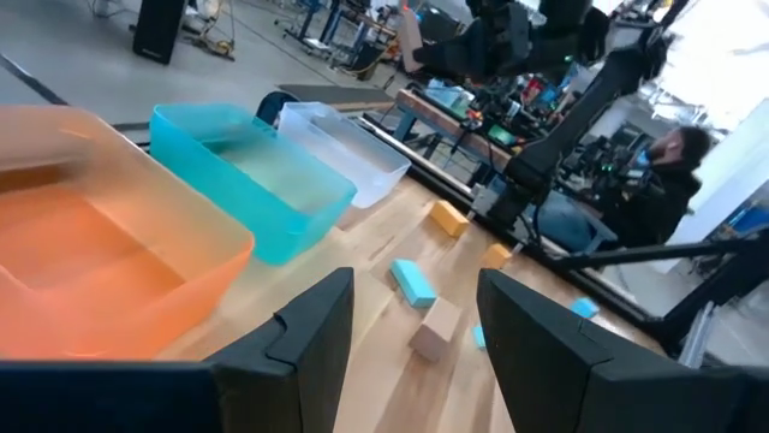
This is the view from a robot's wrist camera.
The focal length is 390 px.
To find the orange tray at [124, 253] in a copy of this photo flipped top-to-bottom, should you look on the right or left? left
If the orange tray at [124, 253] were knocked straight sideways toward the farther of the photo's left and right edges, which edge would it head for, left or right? right
